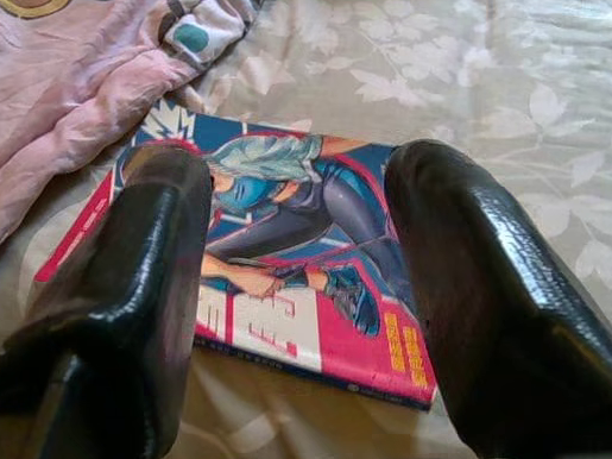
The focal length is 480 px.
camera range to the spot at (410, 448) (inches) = 8.6
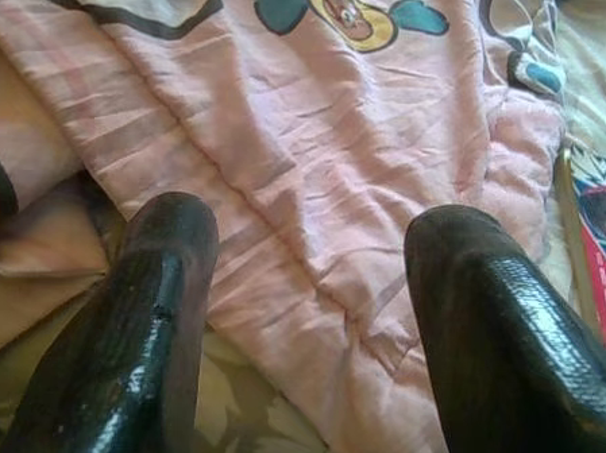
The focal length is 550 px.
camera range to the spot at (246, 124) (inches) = 11.6
